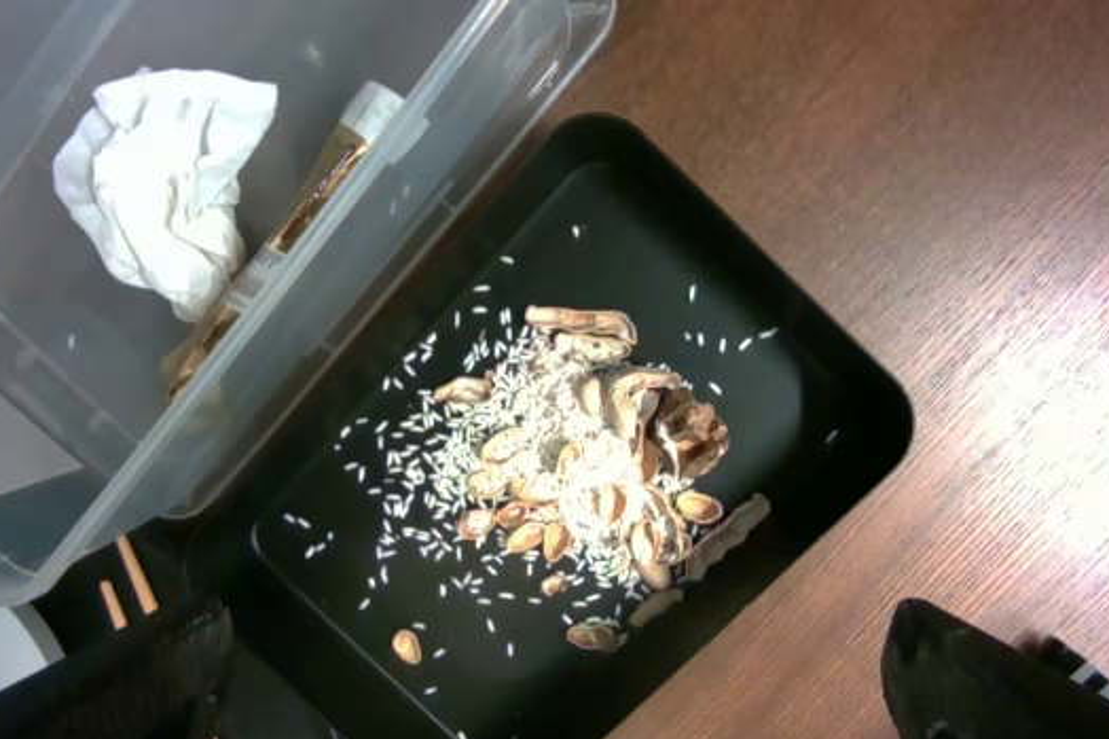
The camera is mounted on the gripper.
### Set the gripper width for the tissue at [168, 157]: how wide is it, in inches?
3 in

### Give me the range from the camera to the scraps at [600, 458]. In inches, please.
12 in

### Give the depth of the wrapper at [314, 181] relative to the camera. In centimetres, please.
29 cm

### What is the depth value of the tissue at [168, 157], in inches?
11 in

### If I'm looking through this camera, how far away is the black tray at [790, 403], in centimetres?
30 cm

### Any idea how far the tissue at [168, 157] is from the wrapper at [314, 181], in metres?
0.06 m

